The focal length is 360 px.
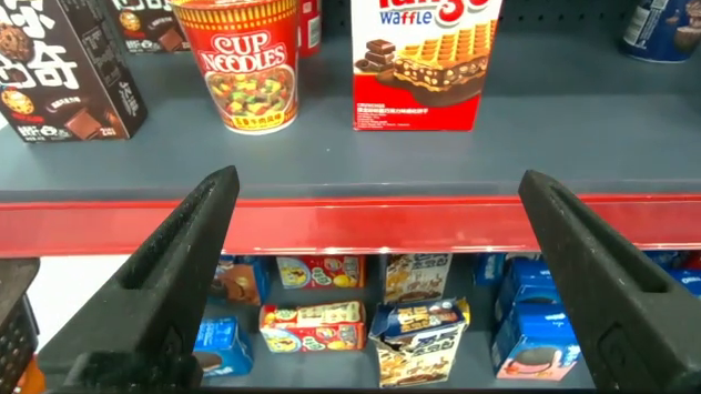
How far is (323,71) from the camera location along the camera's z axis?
0.360 metres

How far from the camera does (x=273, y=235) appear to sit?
240 mm

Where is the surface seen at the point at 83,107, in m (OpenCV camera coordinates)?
(-0.199, -0.067, 0.270)

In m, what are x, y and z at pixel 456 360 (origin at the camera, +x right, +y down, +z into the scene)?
(0.159, 0.245, 0.541)

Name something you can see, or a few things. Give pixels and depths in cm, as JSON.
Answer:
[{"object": "cup noodles", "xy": [242, 57], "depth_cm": 24.6}]

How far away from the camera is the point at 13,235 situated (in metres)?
0.245

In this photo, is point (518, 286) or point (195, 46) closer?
point (195, 46)

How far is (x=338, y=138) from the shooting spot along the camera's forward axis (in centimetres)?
28.3

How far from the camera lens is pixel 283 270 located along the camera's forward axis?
1.910 ft

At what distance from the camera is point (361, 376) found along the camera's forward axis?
1.731 feet

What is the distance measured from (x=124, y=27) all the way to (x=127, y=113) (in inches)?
6.77

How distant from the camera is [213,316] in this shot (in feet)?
1.870

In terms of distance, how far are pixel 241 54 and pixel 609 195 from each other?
260 millimetres

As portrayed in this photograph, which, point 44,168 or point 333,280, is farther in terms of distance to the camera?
point 333,280

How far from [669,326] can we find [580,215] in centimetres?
3.8

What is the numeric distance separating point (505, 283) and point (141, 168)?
19.20 inches

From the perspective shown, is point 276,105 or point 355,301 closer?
point 276,105

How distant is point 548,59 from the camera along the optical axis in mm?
379
